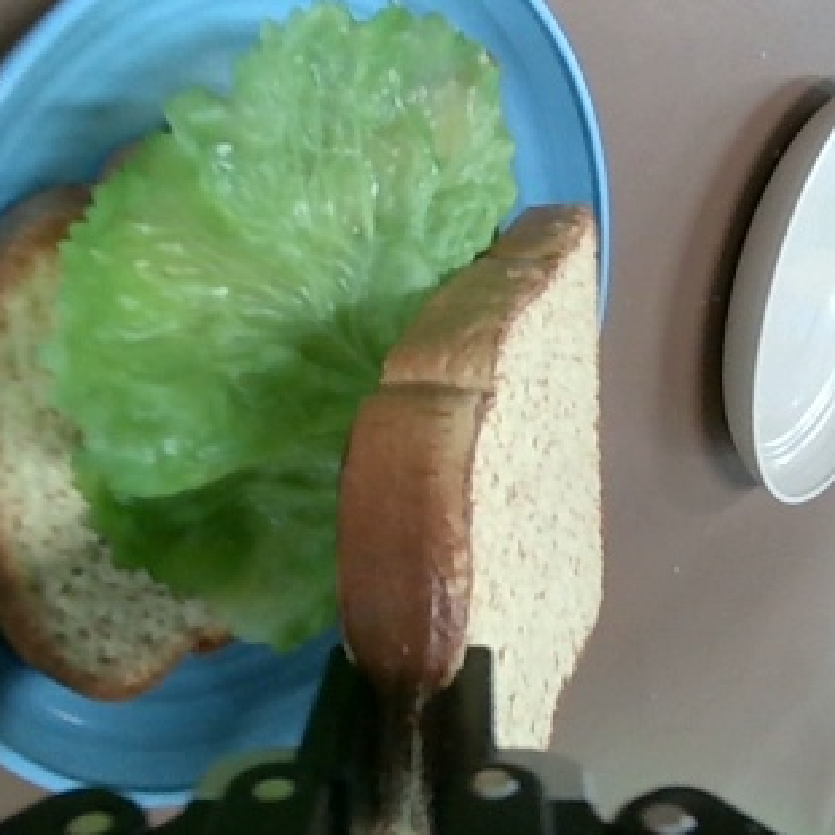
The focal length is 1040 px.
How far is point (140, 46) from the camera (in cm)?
19.5
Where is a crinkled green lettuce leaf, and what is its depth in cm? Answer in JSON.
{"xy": [264, 245], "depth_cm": 17.8}
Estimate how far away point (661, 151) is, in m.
0.364
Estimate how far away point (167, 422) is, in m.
0.175
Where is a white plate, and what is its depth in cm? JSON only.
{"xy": [830, 275], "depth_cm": 50.1}
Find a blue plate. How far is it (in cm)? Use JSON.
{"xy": [162, 20], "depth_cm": 19.6}
